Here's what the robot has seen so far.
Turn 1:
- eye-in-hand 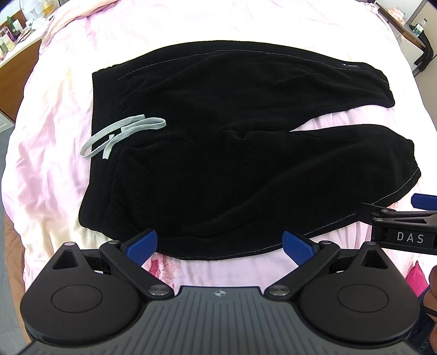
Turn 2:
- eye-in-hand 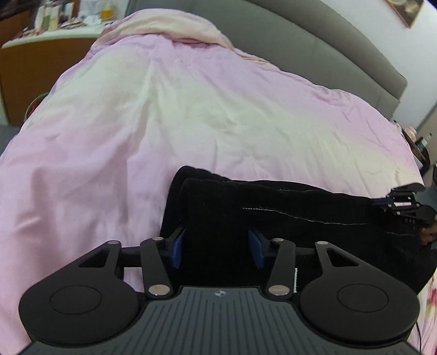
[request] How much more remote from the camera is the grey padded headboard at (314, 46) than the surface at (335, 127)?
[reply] 9.2 inches.
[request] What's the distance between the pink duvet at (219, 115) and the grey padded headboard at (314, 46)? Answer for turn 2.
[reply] 35.2 inches.
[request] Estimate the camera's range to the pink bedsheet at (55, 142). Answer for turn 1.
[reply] 18.9 inches.
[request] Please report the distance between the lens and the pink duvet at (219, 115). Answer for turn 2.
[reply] 14.4 inches.
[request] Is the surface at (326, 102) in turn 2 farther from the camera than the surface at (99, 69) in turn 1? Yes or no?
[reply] Yes.
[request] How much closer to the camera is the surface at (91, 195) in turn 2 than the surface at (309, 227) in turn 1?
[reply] 12.4 inches.
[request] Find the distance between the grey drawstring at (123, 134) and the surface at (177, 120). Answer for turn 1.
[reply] 5.8 inches.
